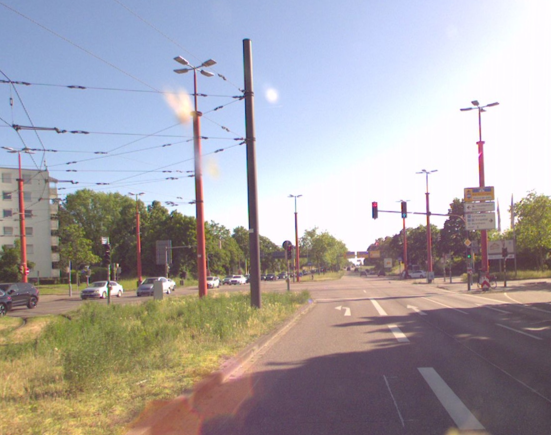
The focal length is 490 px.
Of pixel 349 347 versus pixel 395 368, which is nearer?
pixel 395 368

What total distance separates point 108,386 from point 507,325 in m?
10.2

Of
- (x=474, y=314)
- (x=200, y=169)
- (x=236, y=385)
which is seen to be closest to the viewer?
(x=236, y=385)

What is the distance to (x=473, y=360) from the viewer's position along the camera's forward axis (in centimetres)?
751

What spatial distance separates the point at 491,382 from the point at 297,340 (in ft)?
17.9

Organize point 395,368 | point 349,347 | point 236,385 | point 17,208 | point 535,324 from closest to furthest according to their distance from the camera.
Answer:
point 236,385, point 395,368, point 349,347, point 535,324, point 17,208

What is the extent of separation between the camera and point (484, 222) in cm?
3133

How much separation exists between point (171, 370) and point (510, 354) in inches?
224

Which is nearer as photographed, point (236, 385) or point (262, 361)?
point (236, 385)

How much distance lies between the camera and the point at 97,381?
6084 mm

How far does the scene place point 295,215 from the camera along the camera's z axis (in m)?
71.9

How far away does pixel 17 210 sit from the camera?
43829 millimetres

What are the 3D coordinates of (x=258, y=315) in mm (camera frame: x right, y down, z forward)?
(-352, 2399, 11891)

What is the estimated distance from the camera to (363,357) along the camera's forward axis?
8.21 meters

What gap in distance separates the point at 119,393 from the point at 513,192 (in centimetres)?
5763

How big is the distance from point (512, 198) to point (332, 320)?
1890 inches

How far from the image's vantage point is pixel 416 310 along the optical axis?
1757 centimetres

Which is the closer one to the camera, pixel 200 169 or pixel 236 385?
pixel 236 385

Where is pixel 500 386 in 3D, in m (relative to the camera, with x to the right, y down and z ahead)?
(2.93, 2.16, 5.78)

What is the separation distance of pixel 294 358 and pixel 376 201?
2567 cm

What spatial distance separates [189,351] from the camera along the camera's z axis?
855 centimetres

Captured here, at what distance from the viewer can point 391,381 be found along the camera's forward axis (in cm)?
633

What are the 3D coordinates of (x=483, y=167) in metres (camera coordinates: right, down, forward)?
(14.27, -3.36, 31.91)
